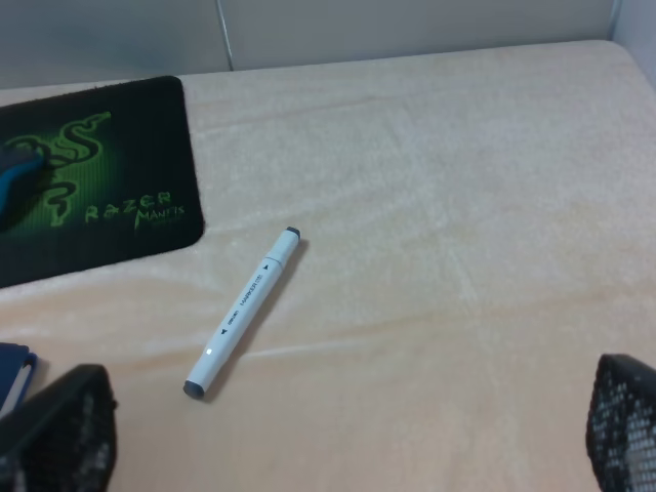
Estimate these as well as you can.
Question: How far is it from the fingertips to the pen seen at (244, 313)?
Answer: approximately 31.1 cm

